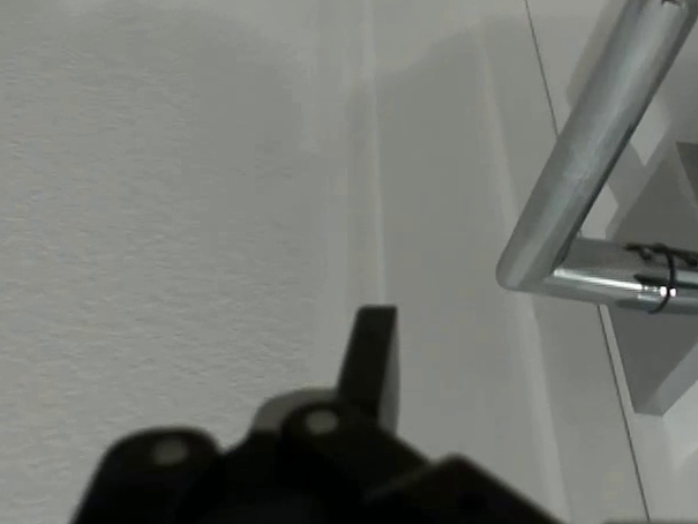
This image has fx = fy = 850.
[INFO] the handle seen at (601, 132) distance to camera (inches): 9.0
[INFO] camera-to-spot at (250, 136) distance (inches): 21.9
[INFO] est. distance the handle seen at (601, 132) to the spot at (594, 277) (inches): 2.5
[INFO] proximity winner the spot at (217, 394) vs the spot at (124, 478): spot at (124, 478)
